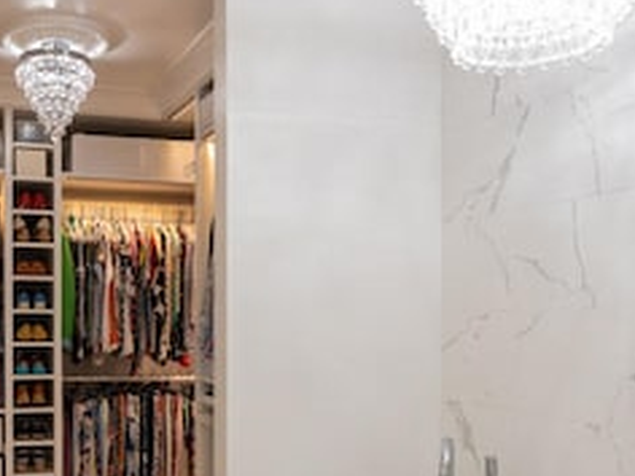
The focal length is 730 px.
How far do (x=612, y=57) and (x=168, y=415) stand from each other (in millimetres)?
2660

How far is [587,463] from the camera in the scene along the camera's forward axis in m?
2.18

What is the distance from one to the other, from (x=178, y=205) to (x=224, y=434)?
7.21ft

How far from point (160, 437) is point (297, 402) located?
1.66m

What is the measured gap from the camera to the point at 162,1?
2.80 meters

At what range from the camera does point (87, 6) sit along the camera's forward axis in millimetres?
2783

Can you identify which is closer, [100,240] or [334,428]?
[334,428]

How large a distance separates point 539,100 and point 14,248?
8.19ft

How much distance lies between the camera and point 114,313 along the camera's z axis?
148 inches

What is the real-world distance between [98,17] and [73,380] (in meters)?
1.86

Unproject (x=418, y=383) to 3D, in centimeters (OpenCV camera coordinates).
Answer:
(33, 52, 269)

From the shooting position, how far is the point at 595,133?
2257 mm

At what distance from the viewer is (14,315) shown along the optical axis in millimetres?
3560

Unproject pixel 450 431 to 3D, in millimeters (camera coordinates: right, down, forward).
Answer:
(440, 687, 2668)

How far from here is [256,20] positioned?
8.41 feet

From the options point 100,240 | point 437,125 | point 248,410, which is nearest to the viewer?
point 248,410

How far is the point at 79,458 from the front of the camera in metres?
3.65

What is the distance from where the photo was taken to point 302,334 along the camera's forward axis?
2514mm

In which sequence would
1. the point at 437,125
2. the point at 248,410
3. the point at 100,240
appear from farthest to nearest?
1. the point at 100,240
2. the point at 437,125
3. the point at 248,410

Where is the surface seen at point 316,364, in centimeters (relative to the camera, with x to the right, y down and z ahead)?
(-2, 44, 252)

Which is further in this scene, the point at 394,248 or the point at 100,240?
the point at 100,240

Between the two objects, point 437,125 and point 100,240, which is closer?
point 437,125

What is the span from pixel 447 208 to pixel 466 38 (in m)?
1.25
